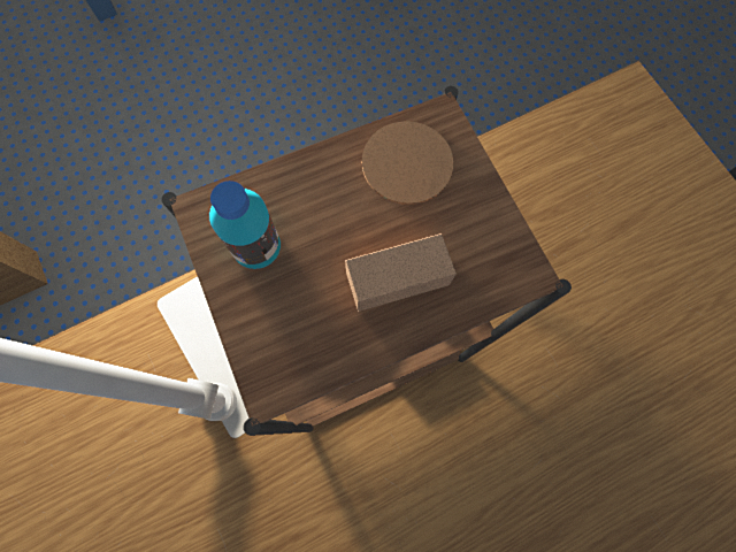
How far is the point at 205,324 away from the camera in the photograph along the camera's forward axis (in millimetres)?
1075

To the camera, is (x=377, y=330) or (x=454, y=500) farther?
(x=454, y=500)

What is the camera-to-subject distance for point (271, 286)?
52.1 cm

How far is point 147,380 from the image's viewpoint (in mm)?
733

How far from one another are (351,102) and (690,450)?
180.7 cm

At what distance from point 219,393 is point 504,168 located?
0.809 m

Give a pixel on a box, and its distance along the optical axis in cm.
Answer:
[399,271], 48.3 cm

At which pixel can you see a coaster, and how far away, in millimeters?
(407, 162), 560 millimeters

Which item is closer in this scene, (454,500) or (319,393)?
(319,393)

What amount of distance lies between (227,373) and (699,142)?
1230 millimetres

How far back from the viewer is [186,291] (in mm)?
1095

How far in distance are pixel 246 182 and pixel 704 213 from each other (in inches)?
43.33

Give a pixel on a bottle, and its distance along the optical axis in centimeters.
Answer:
(244, 224), 43.8 centimeters

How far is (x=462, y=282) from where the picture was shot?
52.5cm

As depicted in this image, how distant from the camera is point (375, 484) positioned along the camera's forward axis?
38.92 inches

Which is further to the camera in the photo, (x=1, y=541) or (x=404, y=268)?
(x=1, y=541)

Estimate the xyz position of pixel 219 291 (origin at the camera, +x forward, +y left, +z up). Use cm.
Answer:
(51.9, 15.3, -1.6)

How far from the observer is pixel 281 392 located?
0.490 metres

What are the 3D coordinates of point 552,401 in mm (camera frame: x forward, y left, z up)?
(1039, -381, -260)

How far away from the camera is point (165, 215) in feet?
6.781
